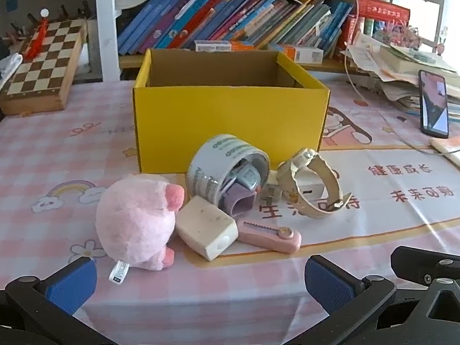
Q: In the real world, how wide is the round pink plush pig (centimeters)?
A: Around 6.8cm, I'd say.
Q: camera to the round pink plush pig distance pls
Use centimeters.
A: Roughly 25.0cm.
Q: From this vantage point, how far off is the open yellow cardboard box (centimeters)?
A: 36.5cm.
